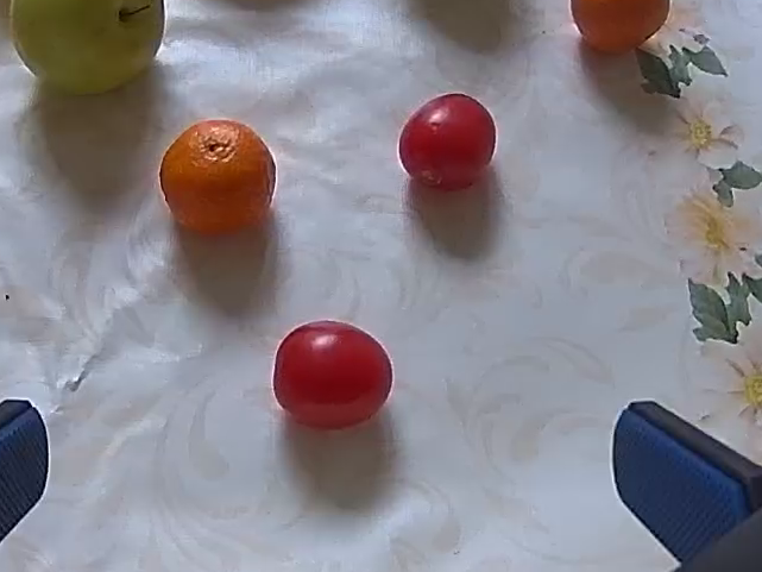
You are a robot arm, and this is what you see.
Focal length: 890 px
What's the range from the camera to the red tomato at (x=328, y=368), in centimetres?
23.6 centimetres.

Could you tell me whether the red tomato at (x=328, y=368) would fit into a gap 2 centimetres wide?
no

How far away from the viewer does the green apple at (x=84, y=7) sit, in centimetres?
I'd estimate 27.4 centimetres.

